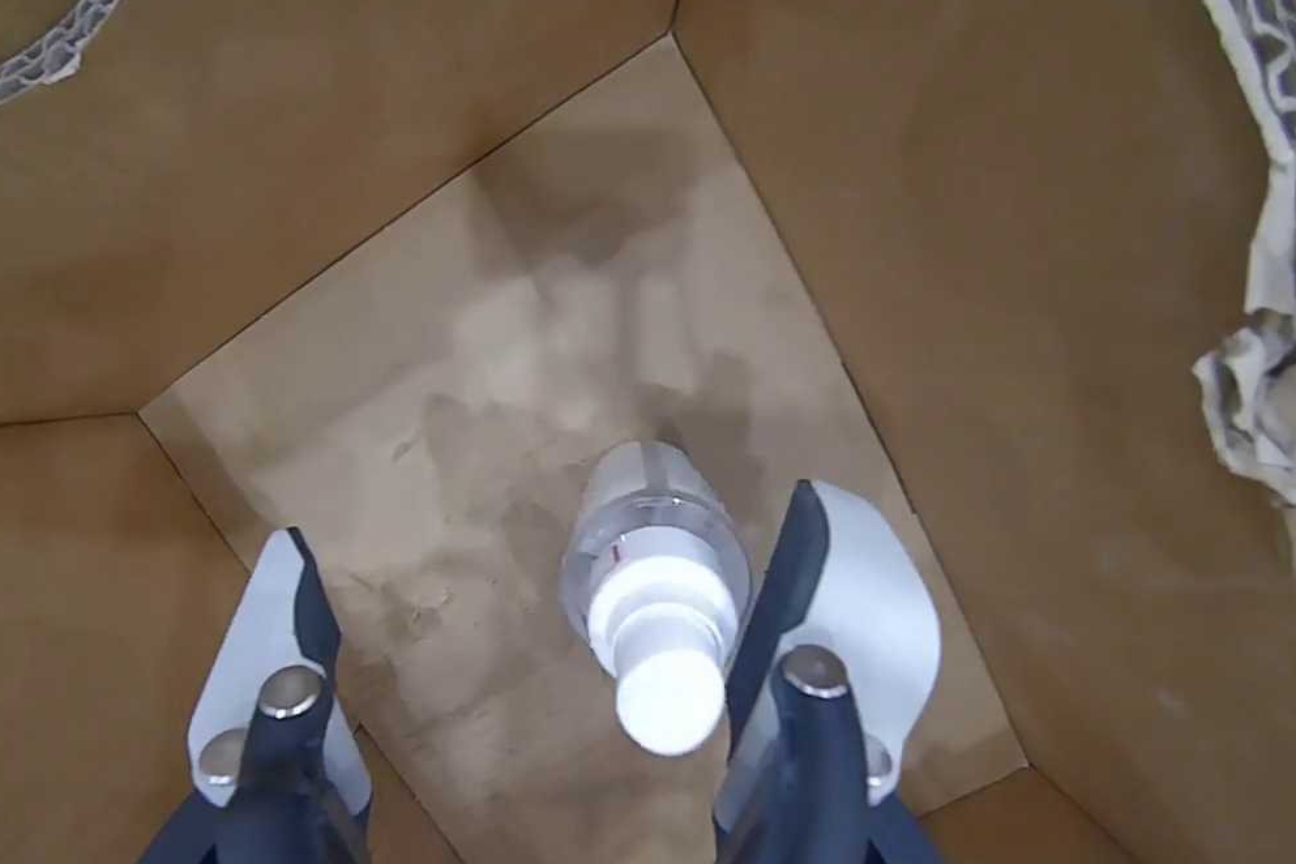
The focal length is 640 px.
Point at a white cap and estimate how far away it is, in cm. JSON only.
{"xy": [667, 654], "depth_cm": 8.5}
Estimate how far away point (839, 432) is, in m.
0.214
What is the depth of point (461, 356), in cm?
21.5
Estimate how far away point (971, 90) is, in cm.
9.1
